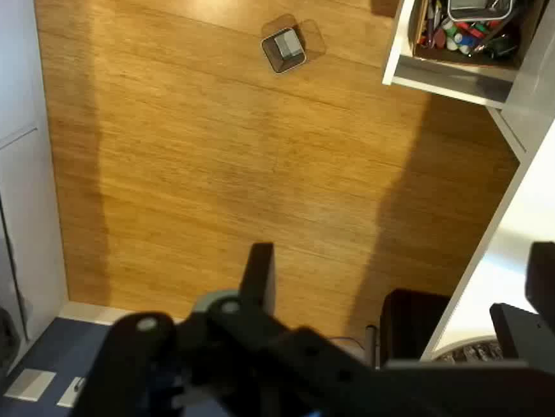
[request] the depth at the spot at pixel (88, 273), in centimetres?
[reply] roughly 188.3 centimetres
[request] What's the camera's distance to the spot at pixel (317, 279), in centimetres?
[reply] roughly 172.8 centimetres
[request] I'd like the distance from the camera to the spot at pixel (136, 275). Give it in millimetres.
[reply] roughly 1843 millimetres
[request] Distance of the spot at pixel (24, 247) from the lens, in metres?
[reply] roughly 1.575 metres
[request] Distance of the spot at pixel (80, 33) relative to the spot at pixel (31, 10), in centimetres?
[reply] roughly 12.8 centimetres
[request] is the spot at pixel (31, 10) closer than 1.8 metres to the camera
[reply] yes
